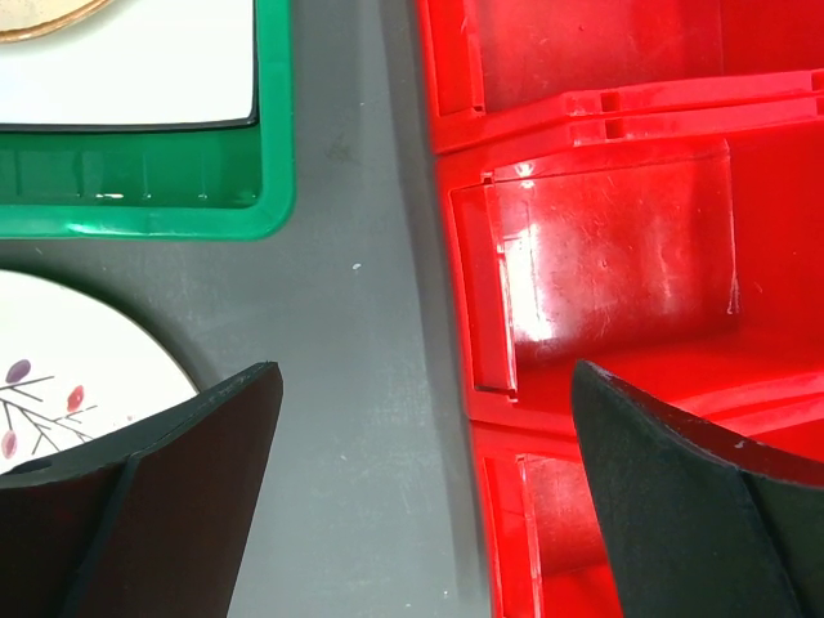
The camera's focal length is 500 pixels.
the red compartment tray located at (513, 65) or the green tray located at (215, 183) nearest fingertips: green tray
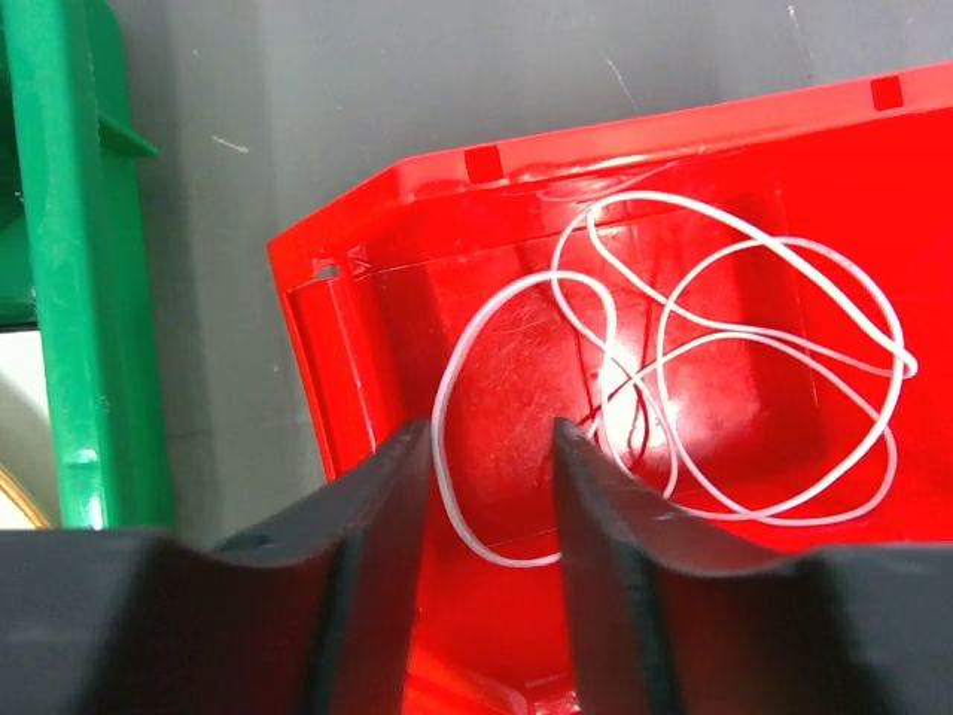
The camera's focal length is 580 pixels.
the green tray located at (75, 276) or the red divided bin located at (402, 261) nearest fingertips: red divided bin
